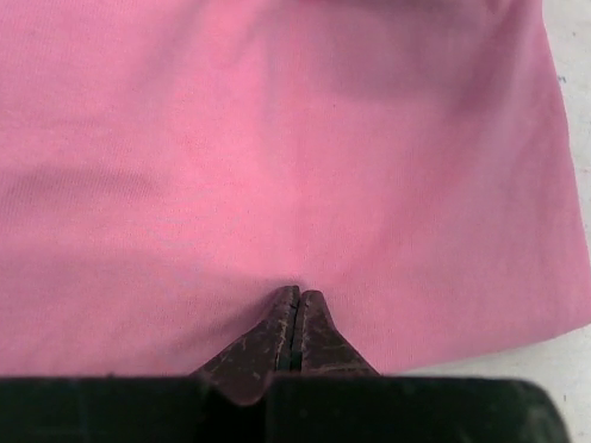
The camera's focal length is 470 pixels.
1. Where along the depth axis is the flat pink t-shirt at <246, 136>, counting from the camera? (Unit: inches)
I'd estimate 6.0 inches.
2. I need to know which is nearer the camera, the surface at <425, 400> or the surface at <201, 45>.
Going with the surface at <425, 400>.
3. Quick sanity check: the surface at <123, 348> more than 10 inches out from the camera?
No
